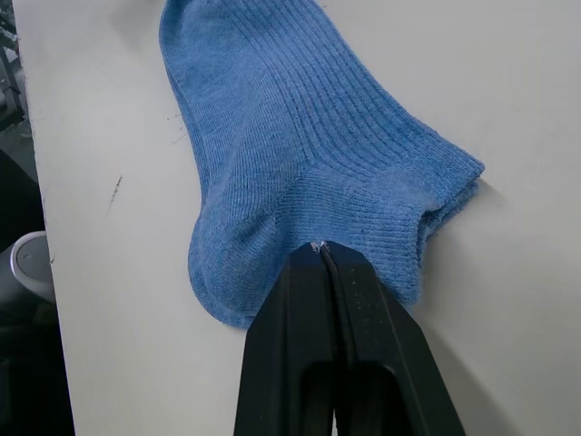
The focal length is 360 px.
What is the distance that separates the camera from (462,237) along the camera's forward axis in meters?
0.110

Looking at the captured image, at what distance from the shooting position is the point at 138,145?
0.183m

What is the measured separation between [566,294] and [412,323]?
2.59 inches

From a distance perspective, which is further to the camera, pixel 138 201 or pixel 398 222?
pixel 138 201

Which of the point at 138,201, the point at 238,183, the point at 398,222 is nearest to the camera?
the point at 398,222

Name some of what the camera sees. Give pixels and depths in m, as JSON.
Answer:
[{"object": "cuff", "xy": [309, 219], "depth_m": 0.116}]

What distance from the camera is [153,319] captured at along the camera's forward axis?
0.139 m

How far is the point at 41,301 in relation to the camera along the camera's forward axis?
0.976 feet

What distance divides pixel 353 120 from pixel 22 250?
319 mm

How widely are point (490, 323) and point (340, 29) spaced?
14.2cm

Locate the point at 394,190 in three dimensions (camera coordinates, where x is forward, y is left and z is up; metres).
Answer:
(0.106, -0.031, 0.008)

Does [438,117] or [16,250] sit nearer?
[438,117]

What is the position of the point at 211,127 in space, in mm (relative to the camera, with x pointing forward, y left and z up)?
(162, 36, 41)

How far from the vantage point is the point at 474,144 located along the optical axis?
0.122 m

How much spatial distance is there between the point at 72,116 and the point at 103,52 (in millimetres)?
53

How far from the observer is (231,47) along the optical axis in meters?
0.178

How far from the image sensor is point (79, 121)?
0.209 metres

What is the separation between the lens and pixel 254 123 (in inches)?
5.39
